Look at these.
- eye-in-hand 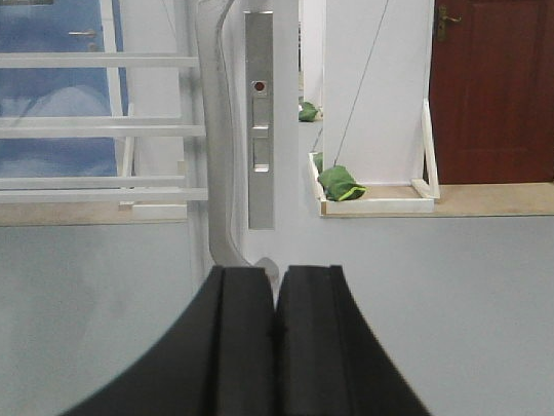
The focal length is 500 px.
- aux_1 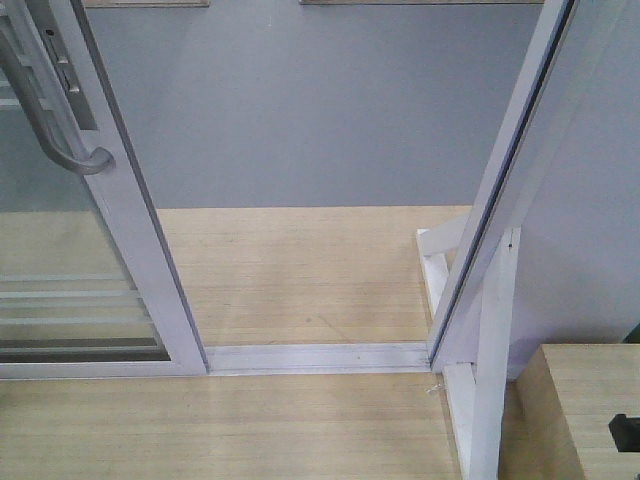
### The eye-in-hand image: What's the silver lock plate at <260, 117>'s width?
2.4 cm.

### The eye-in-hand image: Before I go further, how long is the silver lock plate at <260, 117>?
20.9 cm.

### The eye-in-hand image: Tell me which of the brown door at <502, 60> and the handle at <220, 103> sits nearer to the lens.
The handle.

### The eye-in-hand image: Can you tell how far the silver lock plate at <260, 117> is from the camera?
48.4 cm.

